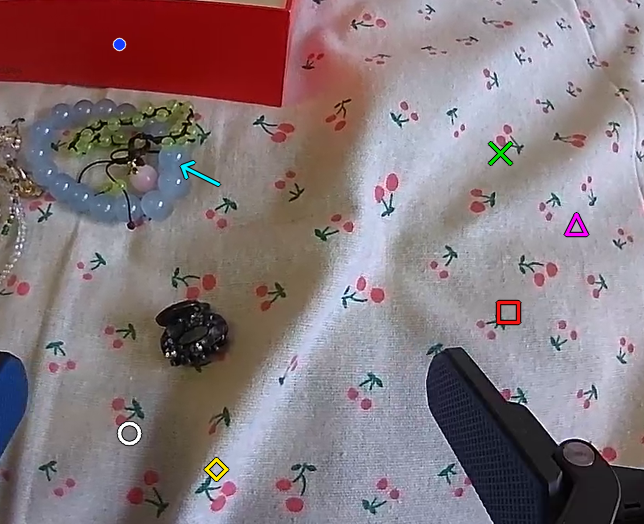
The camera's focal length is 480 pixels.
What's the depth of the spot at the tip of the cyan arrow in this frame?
189 millimeters.

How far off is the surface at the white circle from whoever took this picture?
149 millimeters.

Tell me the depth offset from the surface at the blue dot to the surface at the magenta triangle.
31 millimeters.

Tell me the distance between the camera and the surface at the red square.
181 millimeters.

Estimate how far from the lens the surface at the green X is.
210 millimeters.

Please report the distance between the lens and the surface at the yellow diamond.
139 millimeters.

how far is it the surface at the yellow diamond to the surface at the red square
123 millimeters.

